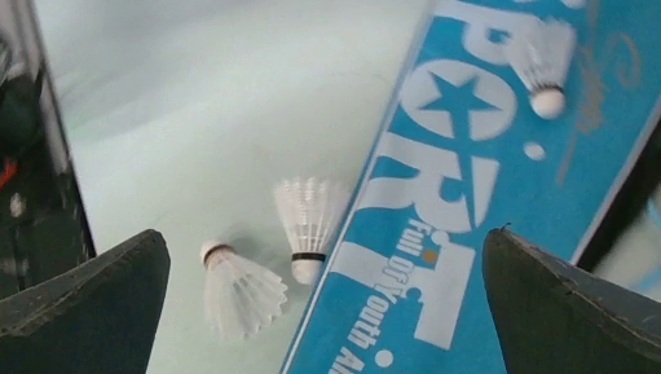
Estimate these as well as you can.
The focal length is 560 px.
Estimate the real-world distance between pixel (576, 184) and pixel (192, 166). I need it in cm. 33.6 cm
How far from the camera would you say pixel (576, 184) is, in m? 0.451 m
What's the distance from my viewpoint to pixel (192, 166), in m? 0.520 m
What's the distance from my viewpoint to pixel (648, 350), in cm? 7.2 cm
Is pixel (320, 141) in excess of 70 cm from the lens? Nope
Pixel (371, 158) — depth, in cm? 49.0 cm
